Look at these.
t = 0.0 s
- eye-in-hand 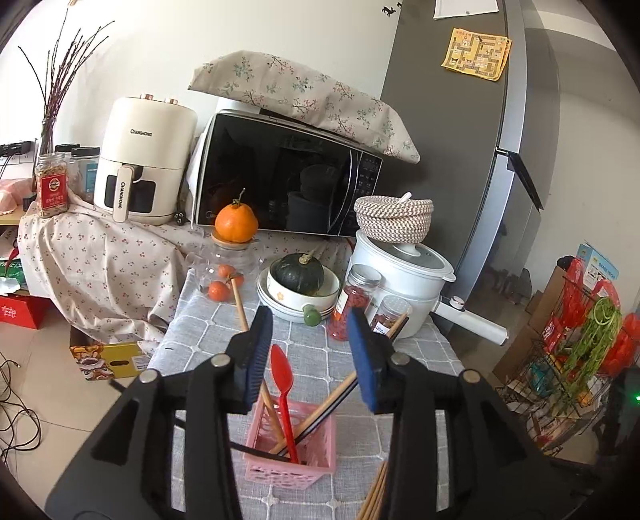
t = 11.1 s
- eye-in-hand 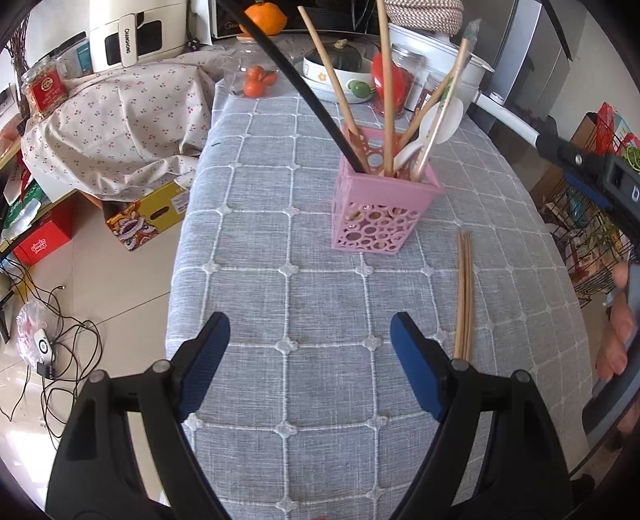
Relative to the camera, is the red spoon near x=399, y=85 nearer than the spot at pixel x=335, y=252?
No
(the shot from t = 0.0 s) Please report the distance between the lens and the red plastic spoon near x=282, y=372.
18.0 cm
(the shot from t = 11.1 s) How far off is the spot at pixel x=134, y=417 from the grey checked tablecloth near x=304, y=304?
52.7 cm
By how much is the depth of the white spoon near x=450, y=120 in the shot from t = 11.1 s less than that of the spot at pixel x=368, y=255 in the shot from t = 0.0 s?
30.8 cm
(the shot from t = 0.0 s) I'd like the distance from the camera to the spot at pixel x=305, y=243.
66.8 cm
